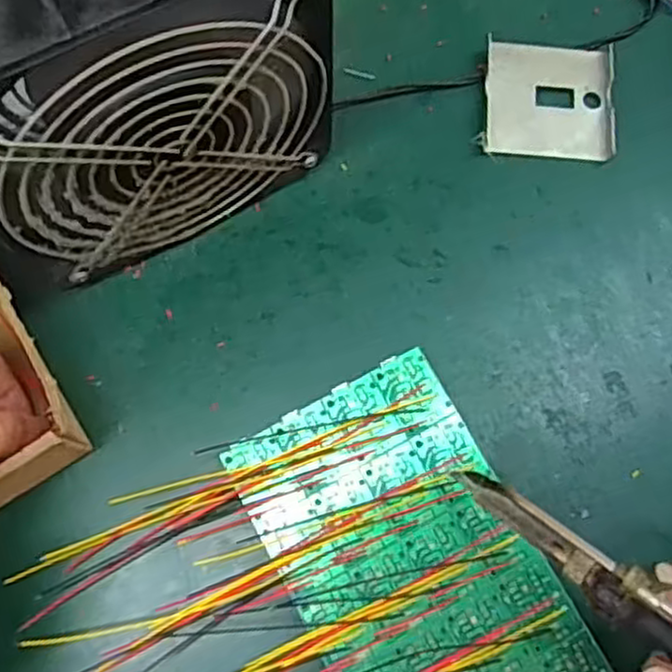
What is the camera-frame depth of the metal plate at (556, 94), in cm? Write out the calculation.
Edge pixels: (485, 101), (613, 101)
Physical size across the line of sight: about 6.9 cm
Size in pixels = 613 - 485 = 128 px
Focal length: about 740 px
Depth = focal length * physical size / size in pixels = 740 * 6.9 / 128 = 39.9 cm
